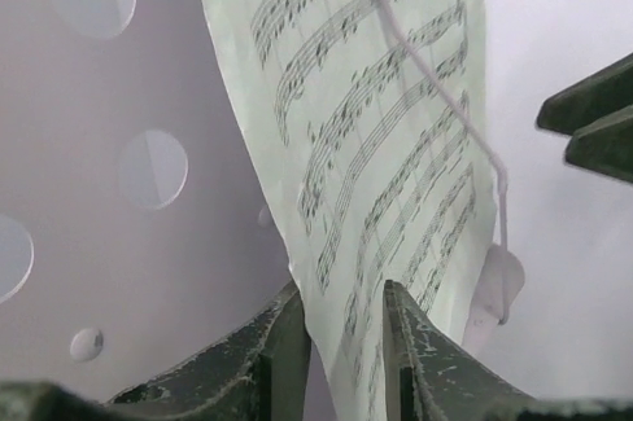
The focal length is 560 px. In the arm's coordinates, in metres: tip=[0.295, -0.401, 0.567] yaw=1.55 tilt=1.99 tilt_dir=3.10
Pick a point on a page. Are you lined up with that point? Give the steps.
Page: at (372, 167)
Going straight down, the gripper lands at: (350, 354)
Offset right in the picture ≈ 0.007 m
Offset up in the picture ≈ 0.062 m
Picture right, in the arm's axes = (cos(yaw), sin(yaw)) = (cos(1.55), sin(1.55)) = (0.021, 1.000)
Picture up, in the arm's axes = (-sin(yaw), cos(yaw)) = (-1.000, 0.021)
Move = offset right × picture right + offset up × picture up = 0.007 × (0.021, 1.000) + 0.062 × (-1.000, 0.021) = (-0.062, 0.008) m
New position = tip + move = (0.295, -0.401) + (-0.062, 0.008) = (0.233, -0.393) m
Distance to move = √((-0.062)² + 0.008²) = 0.063 m
Lined up (within 0.02 m)? 0.063 ≥ 0.02, so no
